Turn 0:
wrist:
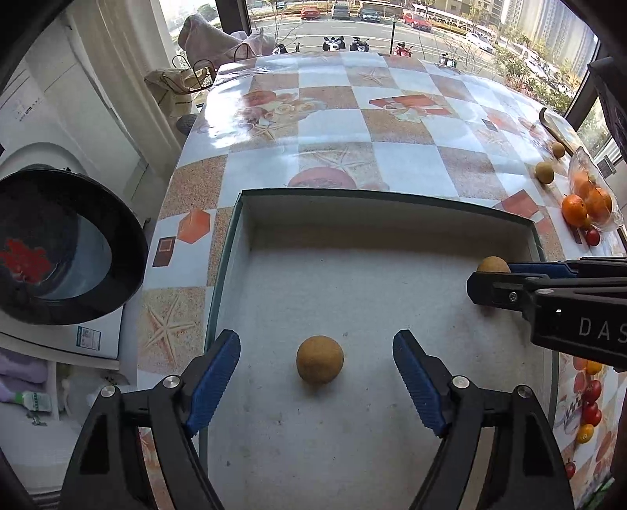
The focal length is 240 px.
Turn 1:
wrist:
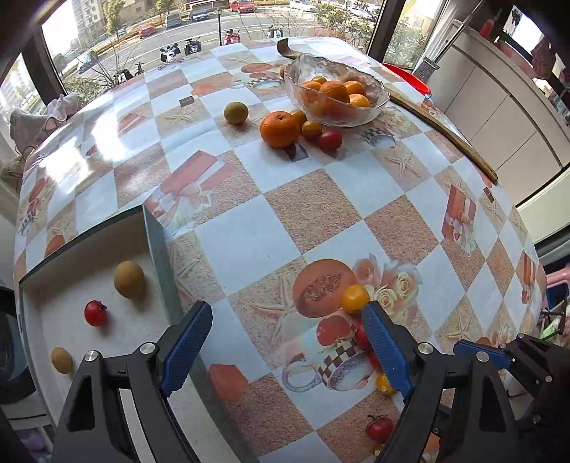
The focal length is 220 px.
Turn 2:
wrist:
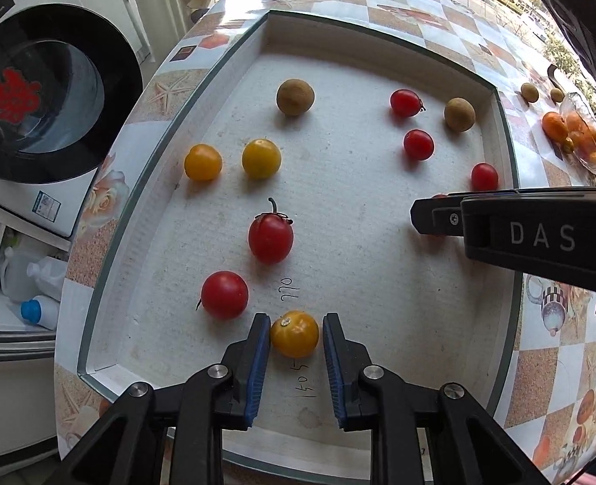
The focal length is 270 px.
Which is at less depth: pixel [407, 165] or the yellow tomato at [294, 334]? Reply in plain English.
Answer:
The yellow tomato at [294, 334] is closest.
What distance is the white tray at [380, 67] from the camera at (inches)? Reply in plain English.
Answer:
7.3 in or so.
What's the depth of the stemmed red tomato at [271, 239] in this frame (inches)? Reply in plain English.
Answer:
4.7 in, roughly.
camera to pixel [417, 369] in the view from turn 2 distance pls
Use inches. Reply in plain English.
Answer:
I'd estimate 4.9 in.
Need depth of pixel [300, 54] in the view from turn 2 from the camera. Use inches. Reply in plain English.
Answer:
7.3 in from the camera.
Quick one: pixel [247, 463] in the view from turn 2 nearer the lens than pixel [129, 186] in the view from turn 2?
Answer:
Yes
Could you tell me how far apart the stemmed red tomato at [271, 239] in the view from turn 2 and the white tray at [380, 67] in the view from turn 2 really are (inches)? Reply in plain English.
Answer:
Around 7.2 in.
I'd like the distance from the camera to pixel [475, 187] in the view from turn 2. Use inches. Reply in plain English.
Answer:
6.1 in.
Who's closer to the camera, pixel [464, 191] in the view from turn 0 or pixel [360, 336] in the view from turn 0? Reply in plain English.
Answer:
The closer one is pixel [360, 336] in the view from turn 0.
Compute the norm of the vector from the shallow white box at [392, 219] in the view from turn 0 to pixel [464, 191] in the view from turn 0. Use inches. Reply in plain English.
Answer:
Around 3.6 in.
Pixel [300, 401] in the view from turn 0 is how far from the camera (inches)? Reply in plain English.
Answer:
It's 4.8 in away.
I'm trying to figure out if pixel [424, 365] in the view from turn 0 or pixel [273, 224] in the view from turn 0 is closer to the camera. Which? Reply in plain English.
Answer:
Pretty sure it's pixel [424, 365] in the view from turn 0.
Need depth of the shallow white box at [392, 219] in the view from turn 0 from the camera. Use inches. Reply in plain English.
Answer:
Somewhere near 5.8 in.
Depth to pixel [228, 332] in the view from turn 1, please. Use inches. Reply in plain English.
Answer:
Maybe 5.7 in.
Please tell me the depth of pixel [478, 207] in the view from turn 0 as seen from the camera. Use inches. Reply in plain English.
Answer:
Around 5.0 in.
